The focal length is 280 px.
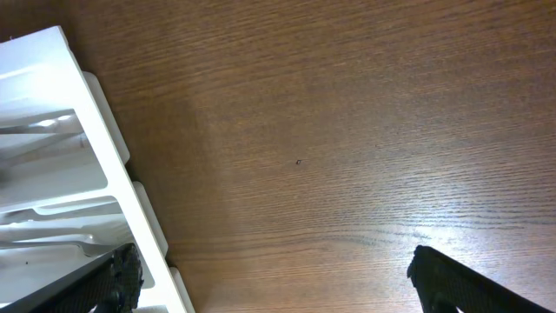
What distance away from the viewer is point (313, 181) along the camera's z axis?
0.26 metres

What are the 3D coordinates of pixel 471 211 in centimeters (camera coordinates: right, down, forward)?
(17.6, 5.1, 25.1)

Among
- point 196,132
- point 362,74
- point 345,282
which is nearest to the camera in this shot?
point 362,74

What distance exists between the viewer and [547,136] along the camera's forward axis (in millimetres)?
222

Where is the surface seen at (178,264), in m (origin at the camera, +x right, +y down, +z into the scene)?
(-0.106, 0.120, 0.308)

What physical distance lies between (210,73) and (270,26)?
6.2 cm

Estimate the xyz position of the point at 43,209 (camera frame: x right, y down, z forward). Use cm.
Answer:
(-24.1, 5.6, 28.9)

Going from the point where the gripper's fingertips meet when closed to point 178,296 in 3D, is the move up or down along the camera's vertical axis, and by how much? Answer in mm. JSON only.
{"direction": "down", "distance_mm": 92}

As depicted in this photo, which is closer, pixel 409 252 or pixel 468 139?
pixel 468 139

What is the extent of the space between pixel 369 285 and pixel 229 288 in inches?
5.91

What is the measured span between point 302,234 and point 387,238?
81 mm

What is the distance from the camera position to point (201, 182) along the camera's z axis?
0.27 meters

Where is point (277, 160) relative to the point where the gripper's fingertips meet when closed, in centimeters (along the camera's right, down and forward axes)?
(0.2, -3.0, 15.9)

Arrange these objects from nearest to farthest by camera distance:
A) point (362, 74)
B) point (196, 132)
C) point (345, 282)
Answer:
point (362, 74) < point (196, 132) < point (345, 282)

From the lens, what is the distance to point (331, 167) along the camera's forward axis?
0.25m

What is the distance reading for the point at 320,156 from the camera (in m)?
0.25

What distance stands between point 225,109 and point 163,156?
0.08m

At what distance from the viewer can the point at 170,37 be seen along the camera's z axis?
22.7cm

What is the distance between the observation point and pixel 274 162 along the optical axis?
0.26 metres

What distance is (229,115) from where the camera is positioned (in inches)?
9.63

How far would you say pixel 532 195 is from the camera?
0.24m

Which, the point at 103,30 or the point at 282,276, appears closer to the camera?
the point at 103,30

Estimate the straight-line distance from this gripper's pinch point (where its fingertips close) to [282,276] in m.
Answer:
0.22

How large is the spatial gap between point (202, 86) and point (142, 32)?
0.209ft

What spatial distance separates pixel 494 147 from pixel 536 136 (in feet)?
0.10

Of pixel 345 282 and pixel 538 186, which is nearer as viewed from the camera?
pixel 538 186

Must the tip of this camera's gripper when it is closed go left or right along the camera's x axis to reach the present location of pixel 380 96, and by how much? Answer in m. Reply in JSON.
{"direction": "right", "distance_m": 0.084}
